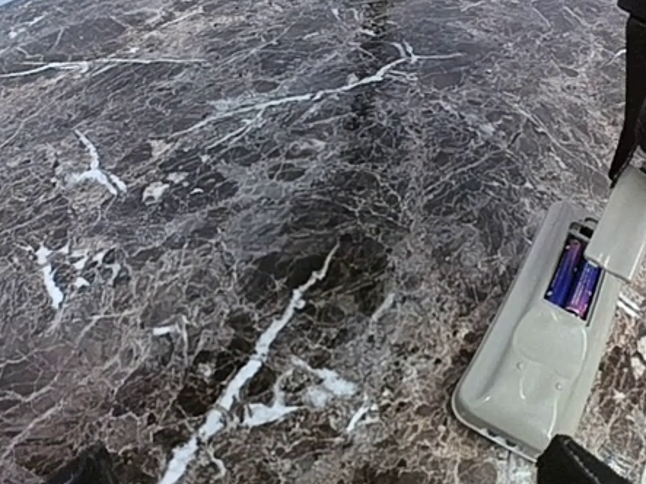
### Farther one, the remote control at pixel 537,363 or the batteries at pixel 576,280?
batteries

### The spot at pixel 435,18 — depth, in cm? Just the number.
40.0

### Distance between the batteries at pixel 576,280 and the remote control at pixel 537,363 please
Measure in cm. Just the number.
5.0

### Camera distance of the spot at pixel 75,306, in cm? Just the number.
20.2

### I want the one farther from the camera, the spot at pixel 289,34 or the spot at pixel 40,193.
spot at pixel 289,34

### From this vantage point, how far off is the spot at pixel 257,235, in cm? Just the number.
23.4

